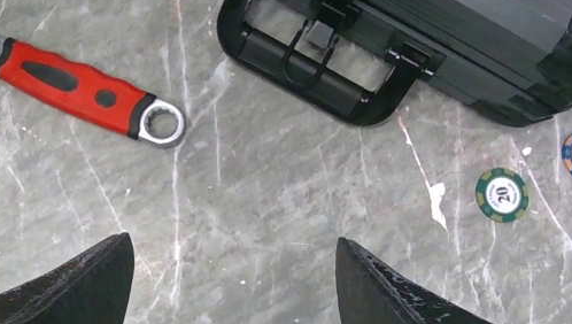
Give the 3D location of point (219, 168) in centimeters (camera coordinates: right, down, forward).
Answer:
(-4.6, 0.5, 34.4)

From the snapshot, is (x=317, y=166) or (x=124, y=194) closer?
(x=124, y=194)

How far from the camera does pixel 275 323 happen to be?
1.073ft

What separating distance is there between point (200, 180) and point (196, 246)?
1.77 inches

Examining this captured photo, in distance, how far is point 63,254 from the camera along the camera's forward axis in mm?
314

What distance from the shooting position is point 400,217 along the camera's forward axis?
1.171 feet

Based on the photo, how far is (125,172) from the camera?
0.333 meters

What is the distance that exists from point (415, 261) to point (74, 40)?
28.8 cm

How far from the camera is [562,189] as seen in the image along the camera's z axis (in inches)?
15.06

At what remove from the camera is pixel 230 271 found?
33.0 cm

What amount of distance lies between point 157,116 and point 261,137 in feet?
0.242

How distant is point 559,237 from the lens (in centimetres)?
37.3

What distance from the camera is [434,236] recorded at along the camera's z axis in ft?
1.176

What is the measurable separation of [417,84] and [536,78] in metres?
0.086

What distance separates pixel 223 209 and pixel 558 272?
0.247 m

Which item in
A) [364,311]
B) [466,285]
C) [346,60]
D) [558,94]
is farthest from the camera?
[346,60]

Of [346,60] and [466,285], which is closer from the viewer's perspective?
[466,285]

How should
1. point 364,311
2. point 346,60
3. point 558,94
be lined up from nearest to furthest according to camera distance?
point 364,311
point 558,94
point 346,60

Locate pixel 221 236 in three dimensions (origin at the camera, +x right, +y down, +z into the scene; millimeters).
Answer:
(-45, 51, 334)

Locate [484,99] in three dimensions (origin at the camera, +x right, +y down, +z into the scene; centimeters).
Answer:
(13.9, -4.3, 36.0)

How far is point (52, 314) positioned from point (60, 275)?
0.019 metres

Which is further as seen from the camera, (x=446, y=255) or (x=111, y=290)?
(x=446, y=255)

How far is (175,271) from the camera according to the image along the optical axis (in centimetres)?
32.4
